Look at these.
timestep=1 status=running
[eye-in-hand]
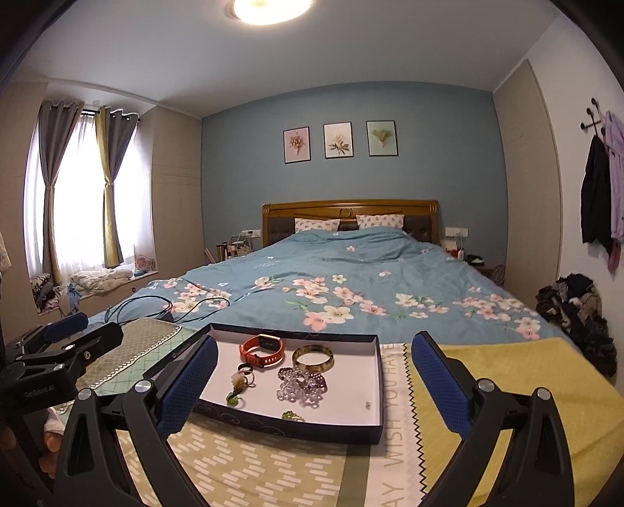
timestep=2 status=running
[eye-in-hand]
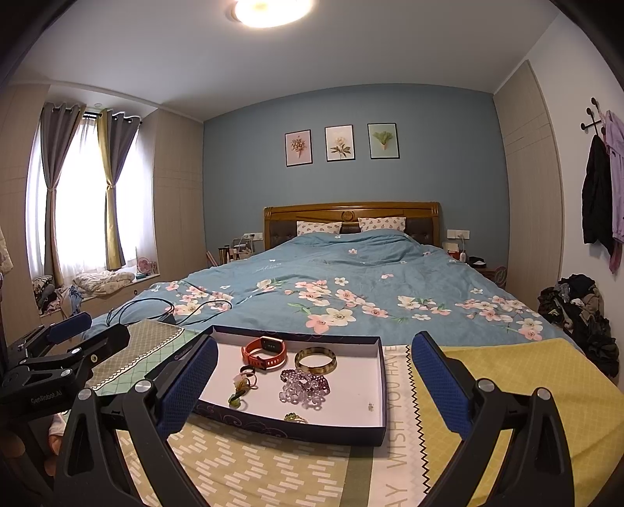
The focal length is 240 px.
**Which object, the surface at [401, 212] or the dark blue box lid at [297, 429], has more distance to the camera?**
The surface at [401, 212].

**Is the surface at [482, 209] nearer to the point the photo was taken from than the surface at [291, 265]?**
Nope.

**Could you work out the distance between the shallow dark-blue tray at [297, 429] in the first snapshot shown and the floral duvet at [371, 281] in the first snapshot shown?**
Around 0.89 metres.

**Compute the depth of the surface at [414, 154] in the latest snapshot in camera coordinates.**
Around 2.04 metres.

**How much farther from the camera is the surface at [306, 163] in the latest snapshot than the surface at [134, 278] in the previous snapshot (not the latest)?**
0.47 metres.

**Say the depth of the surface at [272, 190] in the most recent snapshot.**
Around 2.53 metres.

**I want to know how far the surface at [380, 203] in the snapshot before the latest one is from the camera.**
Around 2.17 metres.

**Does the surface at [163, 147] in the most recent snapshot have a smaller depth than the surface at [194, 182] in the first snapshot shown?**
Yep.

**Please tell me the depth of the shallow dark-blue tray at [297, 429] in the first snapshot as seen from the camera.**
Around 0.19 metres.

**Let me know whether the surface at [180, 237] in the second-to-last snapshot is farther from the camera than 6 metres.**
Nope.

